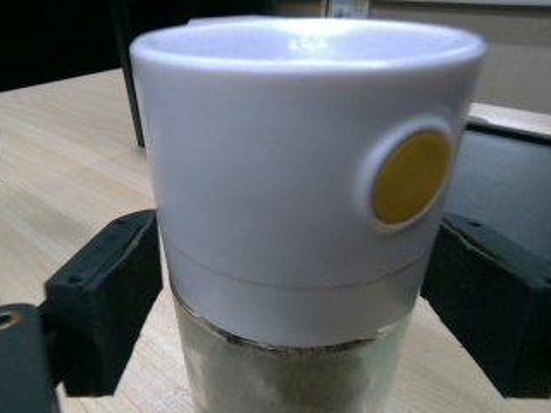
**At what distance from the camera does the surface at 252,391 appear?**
7.8 cm

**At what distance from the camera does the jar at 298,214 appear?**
5.5 cm

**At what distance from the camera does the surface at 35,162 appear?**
34.5 cm

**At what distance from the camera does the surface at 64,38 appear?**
129.7 cm

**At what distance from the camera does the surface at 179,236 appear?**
6.6 cm

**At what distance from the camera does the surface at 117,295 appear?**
7.1 cm

